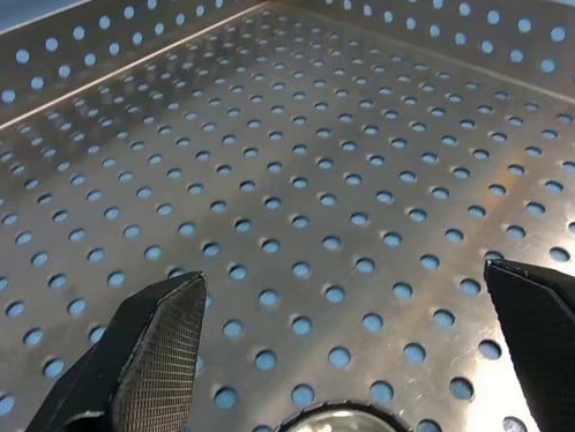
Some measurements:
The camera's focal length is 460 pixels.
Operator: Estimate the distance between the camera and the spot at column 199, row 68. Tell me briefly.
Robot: Looks like 323 mm.
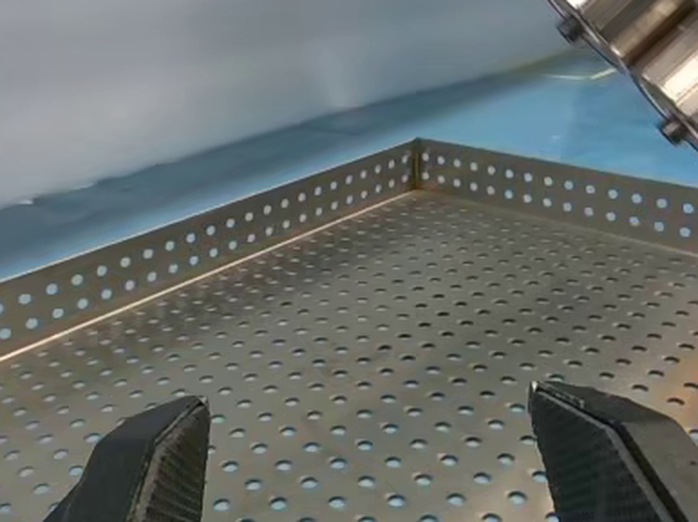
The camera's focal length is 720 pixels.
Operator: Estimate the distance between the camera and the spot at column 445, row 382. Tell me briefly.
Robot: Looks like 322 mm.
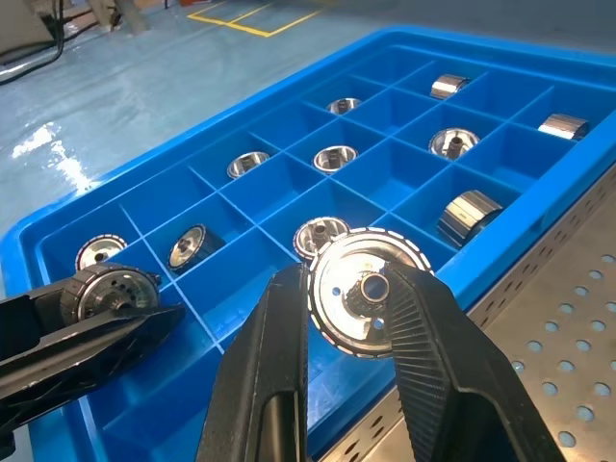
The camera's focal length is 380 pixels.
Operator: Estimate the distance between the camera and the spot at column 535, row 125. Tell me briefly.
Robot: Looks like 257 mm.
